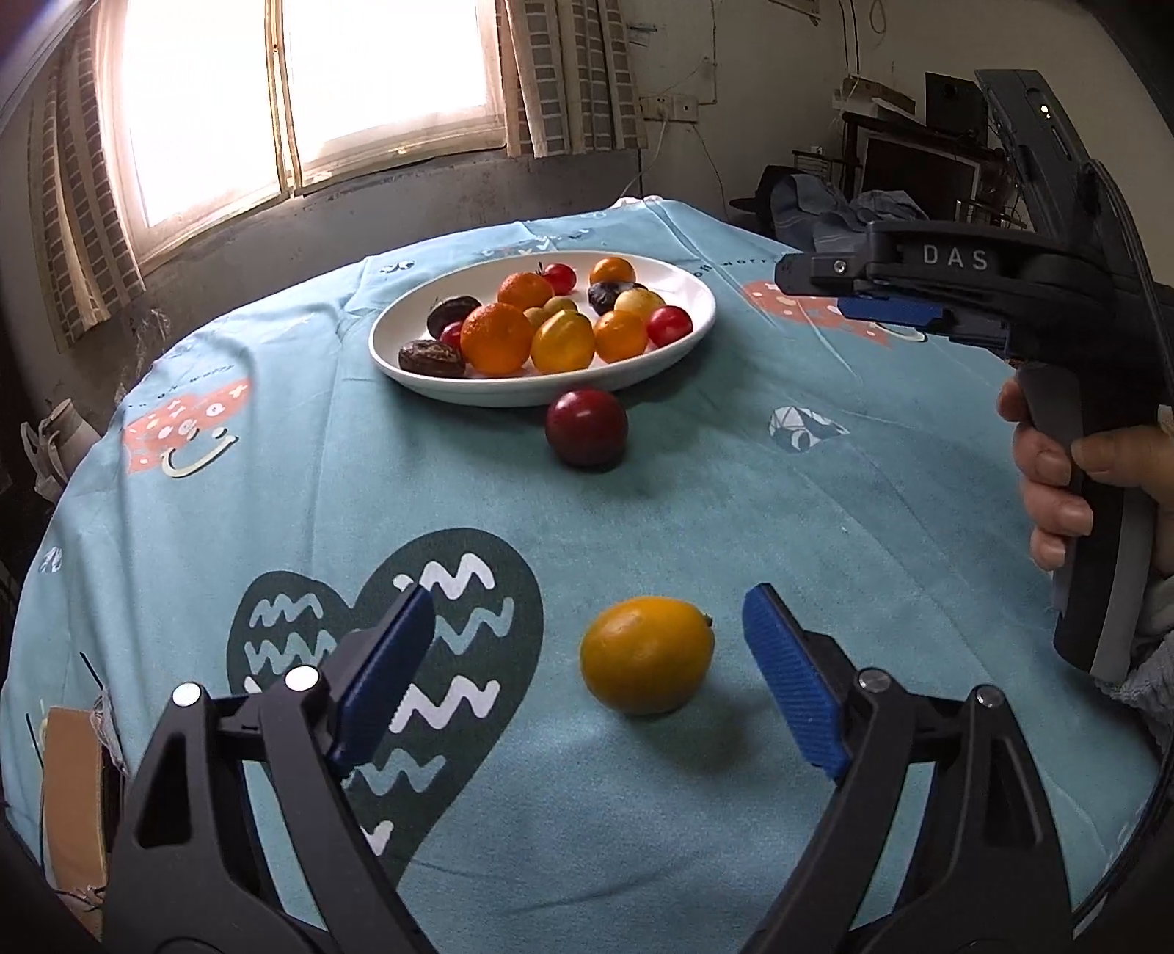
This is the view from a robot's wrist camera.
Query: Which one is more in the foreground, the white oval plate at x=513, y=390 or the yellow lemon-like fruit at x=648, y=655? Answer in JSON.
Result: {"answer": "yellow lemon-like fruit"}
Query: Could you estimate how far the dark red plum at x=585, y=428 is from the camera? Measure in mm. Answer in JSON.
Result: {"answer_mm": 209}
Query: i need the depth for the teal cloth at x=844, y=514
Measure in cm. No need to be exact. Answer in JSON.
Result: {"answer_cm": 19}
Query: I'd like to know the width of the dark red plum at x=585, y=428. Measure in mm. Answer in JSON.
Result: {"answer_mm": 40}
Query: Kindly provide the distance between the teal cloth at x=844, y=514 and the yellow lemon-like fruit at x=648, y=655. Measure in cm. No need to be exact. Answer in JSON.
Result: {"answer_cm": 13}
